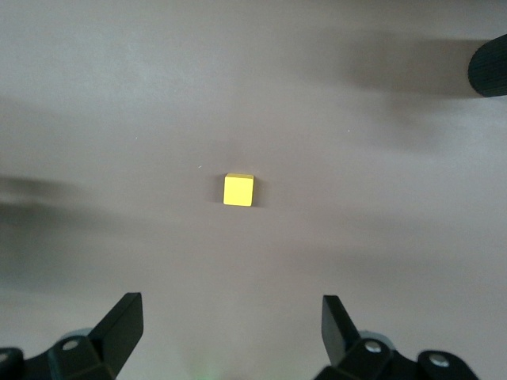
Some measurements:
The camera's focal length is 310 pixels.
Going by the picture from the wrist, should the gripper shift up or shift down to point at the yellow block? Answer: The gripper, to aim squarely at the yellow block, must move in the image up.
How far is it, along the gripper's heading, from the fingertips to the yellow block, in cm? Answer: The fingertips would draw even with the yellow block after a forward move of 38.5 centimeters.
